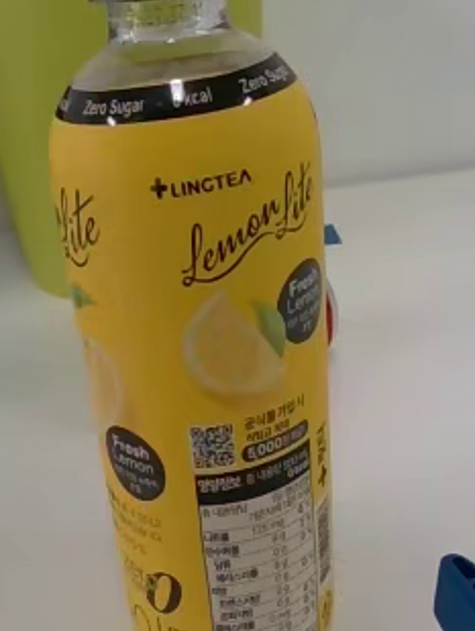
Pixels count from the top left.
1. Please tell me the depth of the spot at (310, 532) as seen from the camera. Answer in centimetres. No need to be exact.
About 21 cm.
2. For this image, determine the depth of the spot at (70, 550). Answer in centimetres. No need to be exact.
About 29 cm.
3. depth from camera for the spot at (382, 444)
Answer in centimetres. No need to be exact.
About 34 cm.
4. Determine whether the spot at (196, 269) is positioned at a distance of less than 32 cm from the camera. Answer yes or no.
Yes.
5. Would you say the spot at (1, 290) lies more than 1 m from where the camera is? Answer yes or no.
No.
